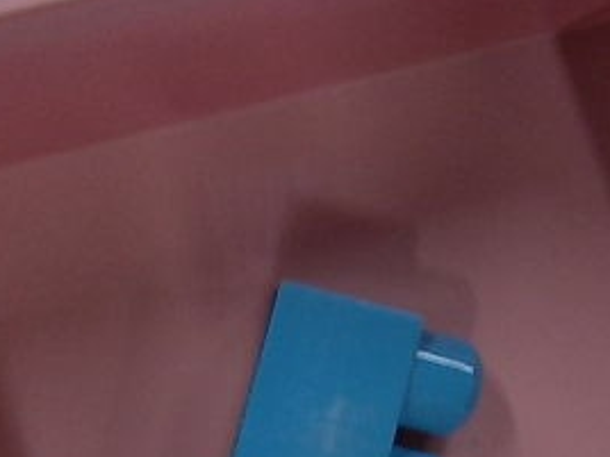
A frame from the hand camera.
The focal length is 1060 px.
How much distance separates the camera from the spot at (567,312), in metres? It's 0.301 metres away.
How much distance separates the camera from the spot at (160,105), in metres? It's 0.275 metres away.
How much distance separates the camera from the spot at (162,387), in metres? It's 0.289 metres away.
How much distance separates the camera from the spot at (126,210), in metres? It's 0.293 metres away.
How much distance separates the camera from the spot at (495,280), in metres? It's 0.301 metres away.
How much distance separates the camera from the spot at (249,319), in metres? It's 0.293 metres away.
